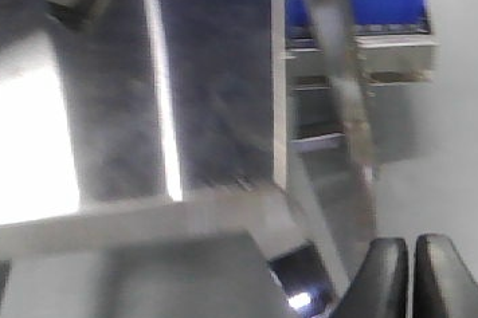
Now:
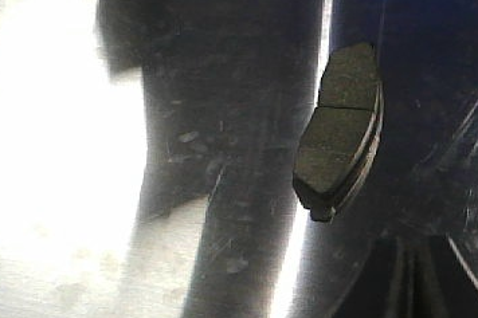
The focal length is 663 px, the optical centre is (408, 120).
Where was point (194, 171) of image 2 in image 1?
out of view
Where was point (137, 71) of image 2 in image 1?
out of view
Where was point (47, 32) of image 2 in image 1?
out of view
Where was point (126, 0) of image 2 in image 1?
out of view
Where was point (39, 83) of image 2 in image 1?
out of view
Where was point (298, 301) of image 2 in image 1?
[66, 78]
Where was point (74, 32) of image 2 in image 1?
out of view
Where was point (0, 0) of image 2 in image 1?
out of view
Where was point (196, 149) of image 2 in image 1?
out of view
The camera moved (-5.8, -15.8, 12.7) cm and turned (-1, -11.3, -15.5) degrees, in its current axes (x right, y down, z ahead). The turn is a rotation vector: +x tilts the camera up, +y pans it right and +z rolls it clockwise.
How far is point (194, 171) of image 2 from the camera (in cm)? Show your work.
Match in image 1: out of view, so can't triangulate
Depth ≈ 34.7 cm
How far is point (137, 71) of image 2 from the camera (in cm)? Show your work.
Match in image 1: out of view, so can't triangulate
Depth ≈ 39.2 cm
